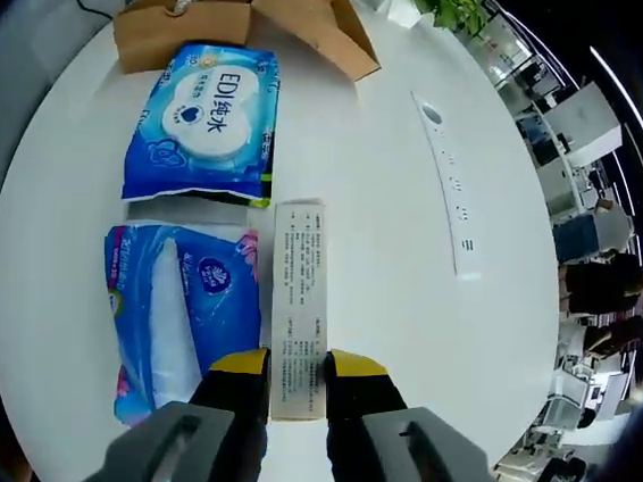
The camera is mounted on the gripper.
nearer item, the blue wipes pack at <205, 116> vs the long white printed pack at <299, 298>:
long white printed pack
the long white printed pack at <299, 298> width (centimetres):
2.6
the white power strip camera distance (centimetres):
25.8
